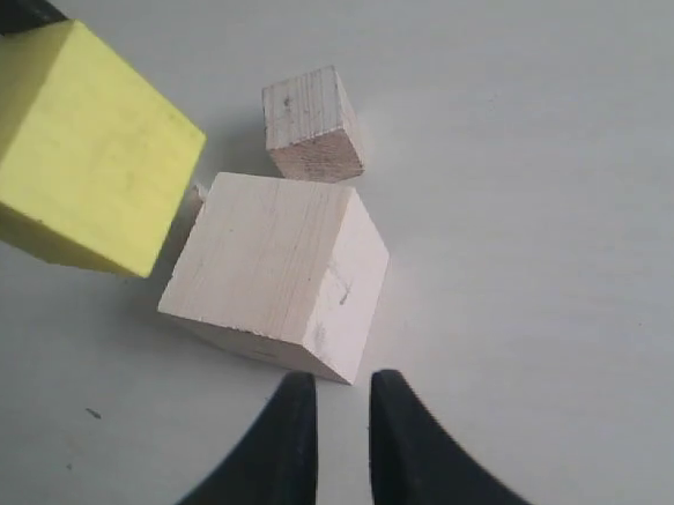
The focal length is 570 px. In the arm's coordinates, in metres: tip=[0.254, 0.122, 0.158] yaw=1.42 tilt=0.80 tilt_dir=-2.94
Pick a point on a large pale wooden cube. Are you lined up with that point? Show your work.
Large pale wooden cube: pixel (276, 280)
Where the gripper would land, going straight down: (454, 457)
Offset right in the image ≈ -0.067 m
Offset up in the image ≈ 0.074 m
Image right, in the arm's axes = (cos(yaw), sin(yaw)) = (cos(1.42), sin(1.42)) = (0.150, 0.989)
Image up, in the arm's axes = (-sin(yaw), cos(yaw)) = (-0.989, 0.150)
Move = offset right · image right + offset up · image up = -0.067 · (0.150, 0.989) + 0.074 · (-0.989, 0.150) = (-0.083, -0.055) m
Goal = tip + move = (0.254, 0.122) + (-0.083, -0.055) = (0.171, 0.067) m
Length of the move = √((-0.083)² + (-0.055)²) = 0.100 m
Lined up (within 0.02 m)? 0.100 ≥ 0.02, so no
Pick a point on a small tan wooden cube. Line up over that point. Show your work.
Small tan wooden cube: pixel (312, 133)
Where the gripper would land, going straight down: (454, 457)
Offset right in the image ≈ -0.065 m
Offset up in the image ≈ 0.176 m
Image right, in the arm's axes = (cos(yaw), sin(yaw)) = (cos(1.42), sin(1.42)) = (0.150, 0.989)
Image up, in the arm's axes = (-sin(yaw), cos(yaw)) = (-0.989, 0.150)
Move = offset right · image right + offset up · image up = -0.065 · (0.150, 0.989) + 0.176 · (-0.989, 0.150) = (-0.184, -0.038) m
Goal = tip + move = (0.254, 0.122) + (-0.184, -0.038) = (0.070, 0.084) m
Length of the move = √((-0.184)² + (-0.038)²) = 0.188 m
Lined up to begin with (within 0.02 m)? 0.188 ≥ 0.02, so no
